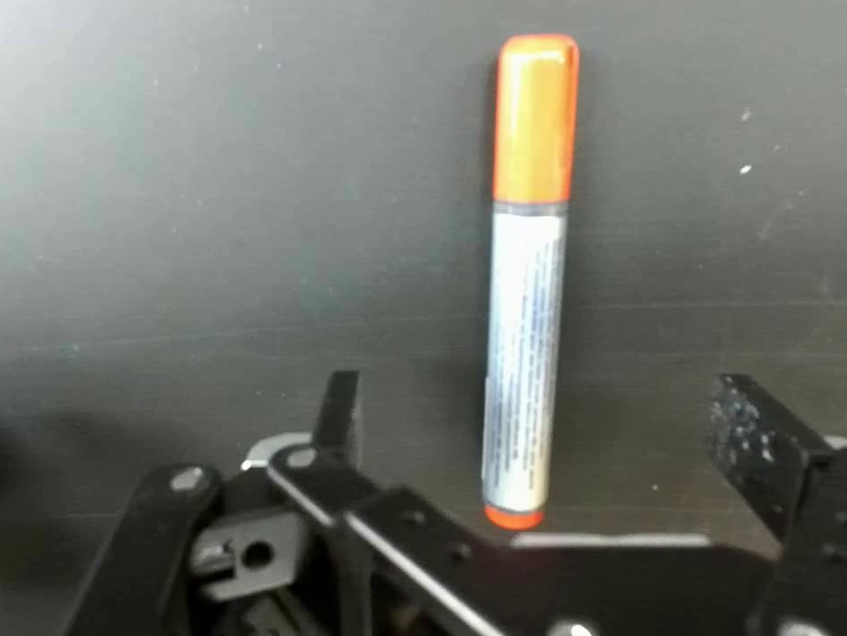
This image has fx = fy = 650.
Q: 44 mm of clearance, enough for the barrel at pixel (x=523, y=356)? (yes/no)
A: Yes
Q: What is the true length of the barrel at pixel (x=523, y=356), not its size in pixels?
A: 133 mm
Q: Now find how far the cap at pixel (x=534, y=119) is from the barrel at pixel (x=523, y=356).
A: 59 mm
